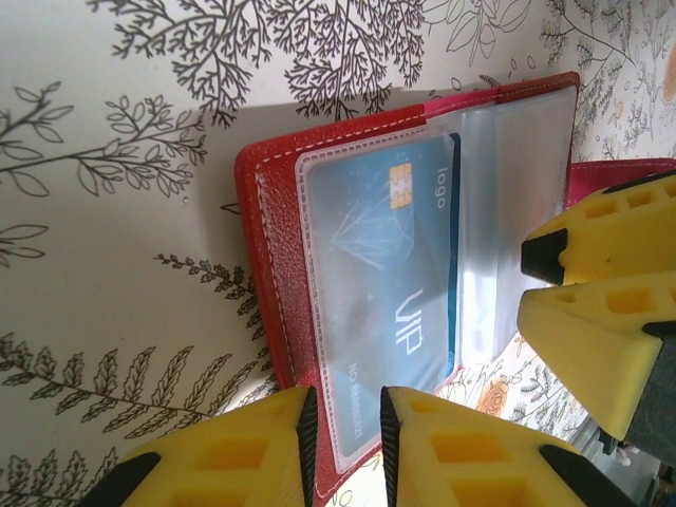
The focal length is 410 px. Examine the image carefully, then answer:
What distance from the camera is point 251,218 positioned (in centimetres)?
7.9

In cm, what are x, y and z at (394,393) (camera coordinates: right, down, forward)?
(1.1, 2.8, 8.4)

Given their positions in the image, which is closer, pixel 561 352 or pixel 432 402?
pixel 432 402

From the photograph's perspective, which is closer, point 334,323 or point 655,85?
point 334,323

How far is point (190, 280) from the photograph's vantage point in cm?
8.5

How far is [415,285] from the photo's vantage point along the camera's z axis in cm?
12.0

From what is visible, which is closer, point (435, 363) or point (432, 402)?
point (432, 402)

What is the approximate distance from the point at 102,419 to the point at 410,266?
8.1cm

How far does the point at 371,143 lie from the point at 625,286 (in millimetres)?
76

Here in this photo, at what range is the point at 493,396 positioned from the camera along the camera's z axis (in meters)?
0.20

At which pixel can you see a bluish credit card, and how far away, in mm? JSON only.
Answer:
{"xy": [392, 275], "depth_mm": 112}

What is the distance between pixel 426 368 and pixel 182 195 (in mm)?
95

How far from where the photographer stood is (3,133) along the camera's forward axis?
6.0 cm

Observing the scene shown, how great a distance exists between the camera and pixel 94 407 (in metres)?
0.08

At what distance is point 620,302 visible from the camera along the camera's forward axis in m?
0.11

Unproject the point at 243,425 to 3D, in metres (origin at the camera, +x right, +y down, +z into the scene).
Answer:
(-0.017, 0.030, 0.072)

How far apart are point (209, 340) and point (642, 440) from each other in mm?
110

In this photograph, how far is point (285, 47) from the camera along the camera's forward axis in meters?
0.09
